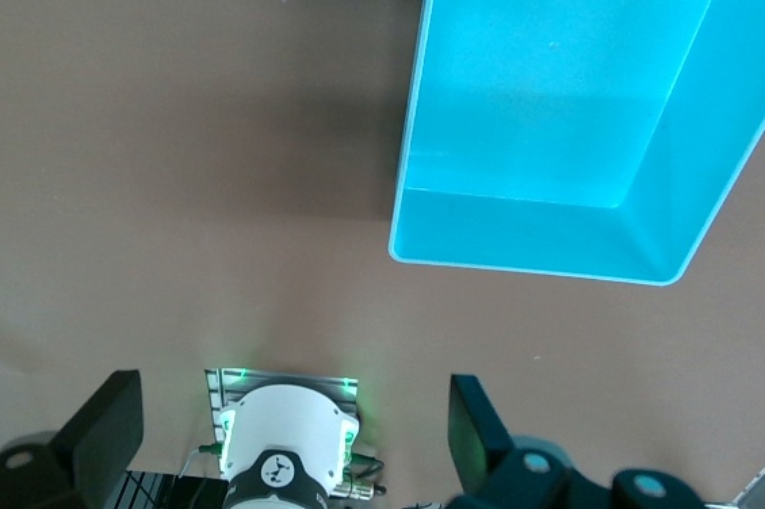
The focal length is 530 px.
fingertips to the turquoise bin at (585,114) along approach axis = 12.0 in
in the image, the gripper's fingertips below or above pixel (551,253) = below
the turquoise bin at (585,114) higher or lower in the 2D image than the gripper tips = higher
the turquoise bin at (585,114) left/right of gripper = right
